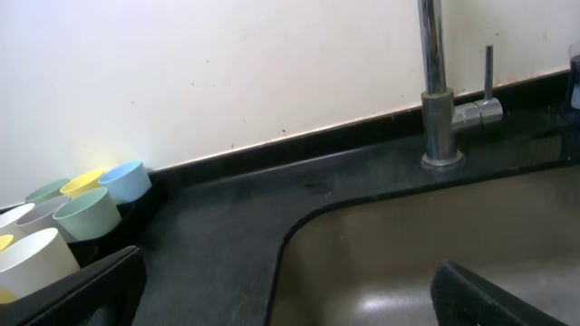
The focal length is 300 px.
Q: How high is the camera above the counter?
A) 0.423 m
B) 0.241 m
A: B)
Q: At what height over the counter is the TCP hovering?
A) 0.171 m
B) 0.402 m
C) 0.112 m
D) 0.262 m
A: A)
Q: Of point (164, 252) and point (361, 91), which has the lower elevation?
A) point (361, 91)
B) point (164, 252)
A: B)
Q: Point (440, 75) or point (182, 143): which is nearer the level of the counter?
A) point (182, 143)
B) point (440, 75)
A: A)
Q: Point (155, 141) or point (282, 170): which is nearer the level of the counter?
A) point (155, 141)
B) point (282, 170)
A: B)
